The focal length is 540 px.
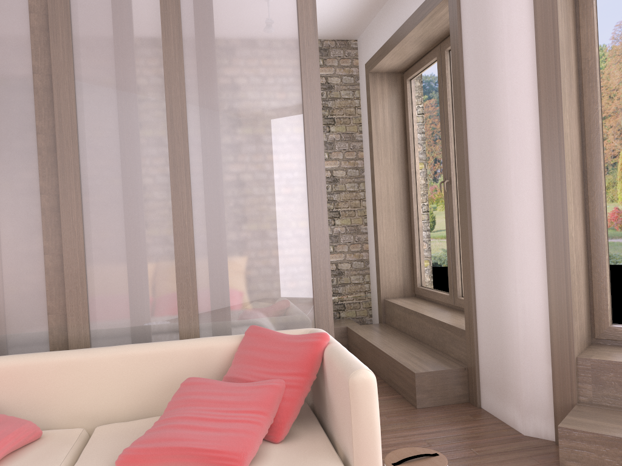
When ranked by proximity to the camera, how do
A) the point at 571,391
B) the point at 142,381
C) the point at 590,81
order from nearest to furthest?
the point at 142,381 < the point at 571,391 < the point at 590,81

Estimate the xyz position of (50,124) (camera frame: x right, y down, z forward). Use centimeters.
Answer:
(-130, -54, 268)

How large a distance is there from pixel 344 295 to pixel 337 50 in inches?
104

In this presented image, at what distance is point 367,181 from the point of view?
5.74m

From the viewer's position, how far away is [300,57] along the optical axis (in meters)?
2.83

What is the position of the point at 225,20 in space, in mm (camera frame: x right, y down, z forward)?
(-438, -1093, 2766)

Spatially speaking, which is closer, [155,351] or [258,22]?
[155,351]

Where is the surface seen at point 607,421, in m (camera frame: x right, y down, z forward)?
(1.42, 0.90, 2.58)

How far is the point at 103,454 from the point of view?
2044mm

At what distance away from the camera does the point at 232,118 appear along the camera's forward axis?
109 inches

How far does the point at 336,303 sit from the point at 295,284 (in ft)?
9.87

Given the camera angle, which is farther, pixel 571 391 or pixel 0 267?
pixel 571 391

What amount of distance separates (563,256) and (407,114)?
2.85 m

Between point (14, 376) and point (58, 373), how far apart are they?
18 centimetres

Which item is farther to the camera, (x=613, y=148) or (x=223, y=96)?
(x=613, y=148)

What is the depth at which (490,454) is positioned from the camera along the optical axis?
9.30ft

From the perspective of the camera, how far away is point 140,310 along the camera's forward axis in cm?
274

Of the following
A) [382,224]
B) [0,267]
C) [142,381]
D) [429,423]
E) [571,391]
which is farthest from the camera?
[382,224]

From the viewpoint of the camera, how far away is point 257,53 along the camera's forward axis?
2.80 m

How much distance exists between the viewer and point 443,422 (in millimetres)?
3319

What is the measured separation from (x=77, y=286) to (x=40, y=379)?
489 mm

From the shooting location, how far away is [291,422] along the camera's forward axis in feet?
6.83

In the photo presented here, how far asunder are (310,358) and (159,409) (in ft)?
2.58
